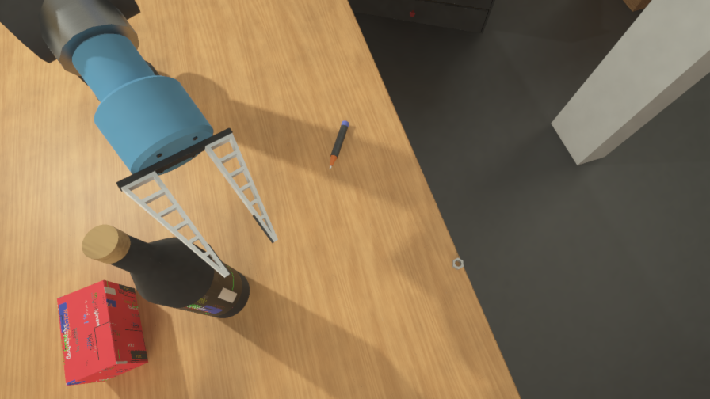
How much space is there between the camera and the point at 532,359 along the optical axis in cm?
136.0

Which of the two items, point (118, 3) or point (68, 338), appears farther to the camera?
point (68, 338)

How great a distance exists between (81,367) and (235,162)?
37.5cm

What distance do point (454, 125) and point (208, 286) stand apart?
1.55 meters

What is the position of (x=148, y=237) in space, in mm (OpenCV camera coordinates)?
(-352, 65, 623)

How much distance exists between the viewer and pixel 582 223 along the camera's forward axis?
1556 mm

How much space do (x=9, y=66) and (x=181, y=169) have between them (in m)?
0.48

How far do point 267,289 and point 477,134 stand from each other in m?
1.43

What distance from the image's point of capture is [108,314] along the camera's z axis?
1.644 feet

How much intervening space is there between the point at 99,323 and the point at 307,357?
28.8 cm

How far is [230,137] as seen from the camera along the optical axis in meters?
0.37

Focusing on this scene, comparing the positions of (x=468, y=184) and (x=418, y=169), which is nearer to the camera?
(x=418, y=169)

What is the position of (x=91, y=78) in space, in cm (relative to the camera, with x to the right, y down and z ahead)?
(-23.0, -10.5, 31.9)

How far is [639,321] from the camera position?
1.40 m

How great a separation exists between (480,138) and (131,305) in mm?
1565

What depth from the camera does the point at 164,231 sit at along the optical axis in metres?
0.63

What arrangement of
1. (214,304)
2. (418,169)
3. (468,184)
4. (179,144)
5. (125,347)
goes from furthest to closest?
(468,184)
(418,169)
(125,347)
(214,304)
(179,144)

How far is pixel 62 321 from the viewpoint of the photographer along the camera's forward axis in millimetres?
499

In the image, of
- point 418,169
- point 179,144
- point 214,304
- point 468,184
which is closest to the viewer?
point 179,144

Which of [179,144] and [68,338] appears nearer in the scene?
[179,144]

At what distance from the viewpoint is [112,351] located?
483 millimetres

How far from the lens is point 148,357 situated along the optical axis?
1.805 ft

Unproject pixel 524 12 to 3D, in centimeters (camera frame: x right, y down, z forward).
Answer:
(94.4, -104.1, 203.0)
